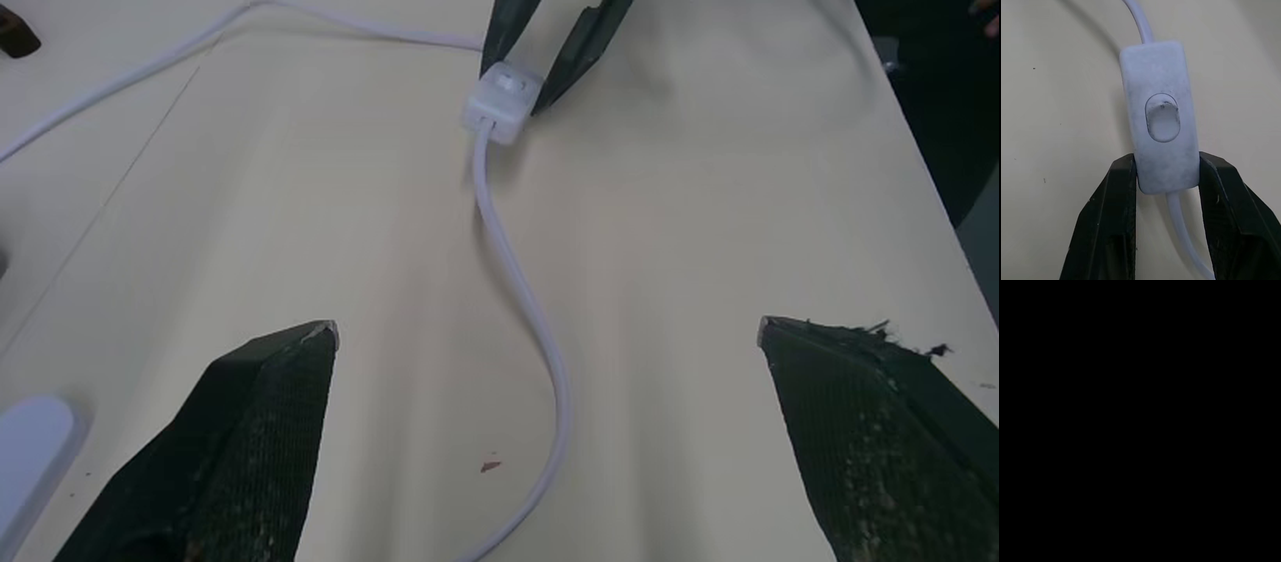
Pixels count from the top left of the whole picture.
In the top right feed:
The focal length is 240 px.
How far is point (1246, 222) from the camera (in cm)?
6.1
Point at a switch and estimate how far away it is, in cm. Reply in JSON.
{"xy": [1158, 117], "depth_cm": 8.3}
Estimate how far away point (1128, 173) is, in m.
0.074
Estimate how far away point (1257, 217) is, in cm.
6.3
